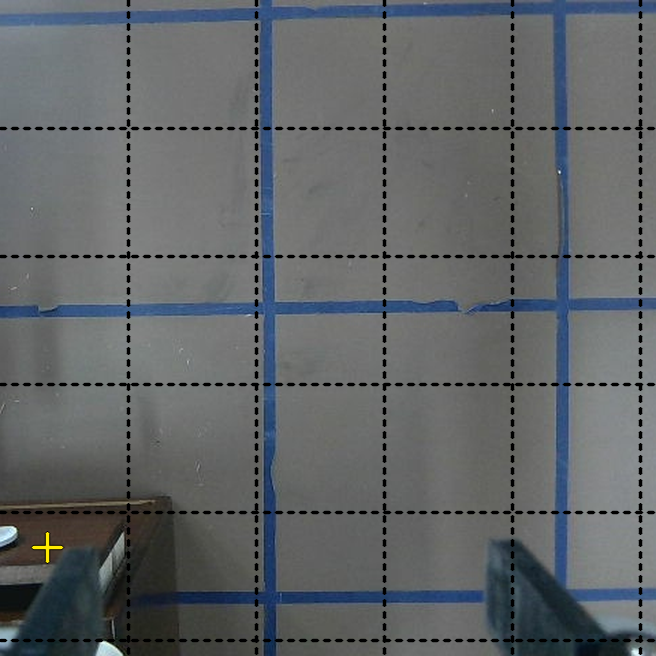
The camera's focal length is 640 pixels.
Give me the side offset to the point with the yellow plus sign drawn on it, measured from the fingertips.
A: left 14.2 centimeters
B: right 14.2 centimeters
A
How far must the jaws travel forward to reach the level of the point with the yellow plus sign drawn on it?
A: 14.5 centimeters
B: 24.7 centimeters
B
